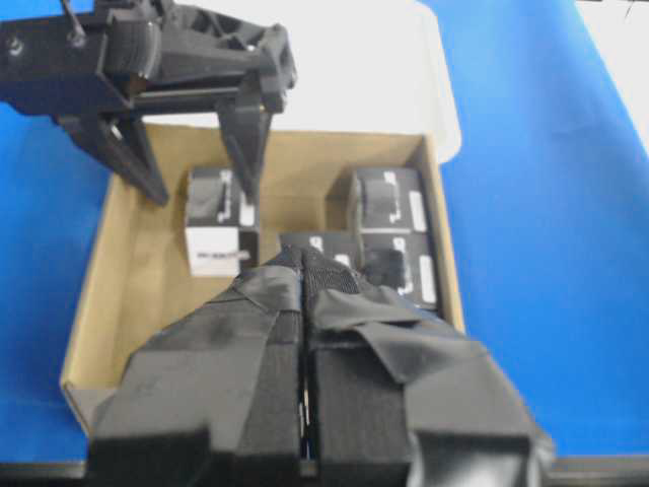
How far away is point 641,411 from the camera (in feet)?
1.496

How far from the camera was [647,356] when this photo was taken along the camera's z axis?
0.482 meters
